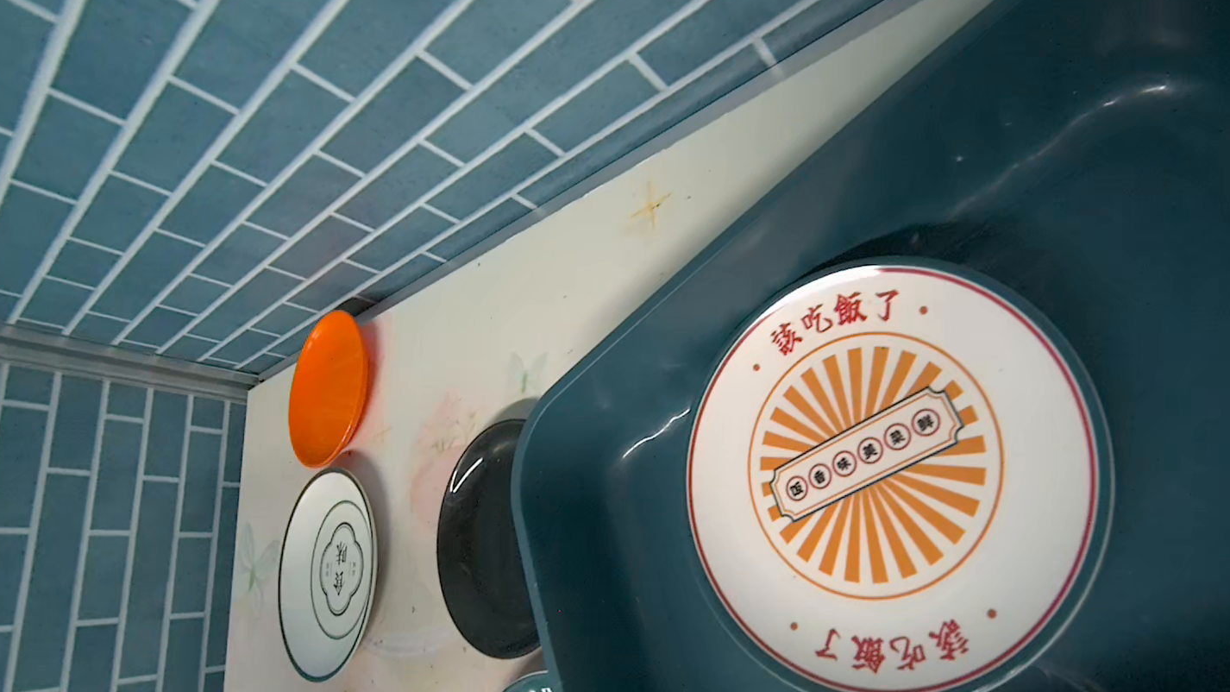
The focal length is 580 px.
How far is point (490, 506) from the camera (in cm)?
42.6
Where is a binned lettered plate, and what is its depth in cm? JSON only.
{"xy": [900, 475], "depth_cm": 25.2}
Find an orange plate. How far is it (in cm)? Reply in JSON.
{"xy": [331, 371], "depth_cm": 61.0}
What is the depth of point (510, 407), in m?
0.446
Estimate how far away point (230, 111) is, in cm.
37.3
